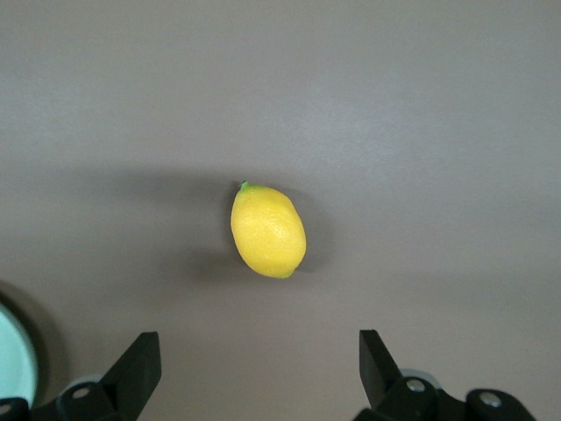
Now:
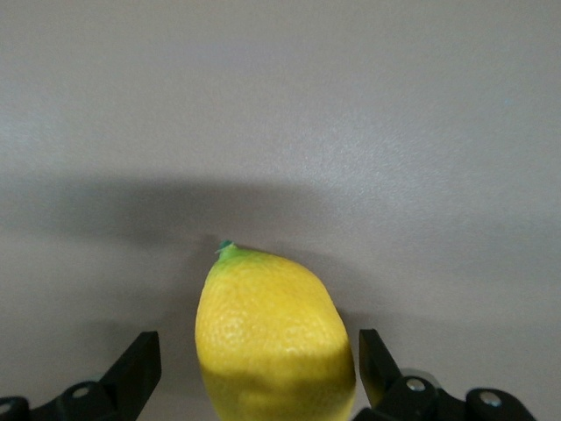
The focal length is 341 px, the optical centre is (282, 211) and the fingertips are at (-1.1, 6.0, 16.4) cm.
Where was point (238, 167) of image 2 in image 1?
[247, 145]
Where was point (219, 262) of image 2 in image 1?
[241, 192]
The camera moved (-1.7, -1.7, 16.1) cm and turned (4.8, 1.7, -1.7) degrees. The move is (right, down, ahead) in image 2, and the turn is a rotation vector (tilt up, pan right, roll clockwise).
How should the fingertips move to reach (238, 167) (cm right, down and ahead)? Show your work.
Match in image 1: (247, 145)
Lens distortion: small
Corrected for the turn = (247, 145) rotated by (-4.8, -1.7, 1.7) degrees = (239, 173)
Disparity in y = 173 - 167 = 6 px, too small to triangulate
Depth ≈ 16.3 cm
Right of the camera = (x - centre x) × depth / focal length = (238 - 282) × 16.3 / 341 = -2.1 cm
Down from the camera = (y - centre y) × depth / focal length = (167 - 211) × 16.3 / 341 = -2.1 cm
Offset = (right, down, depth) - fingertips = (-2.1, -2.1, 16.3) - (-1.1, 6.0, 16.4) = (-1.0, -8.1, -0.1) cm
Between the fingers? no
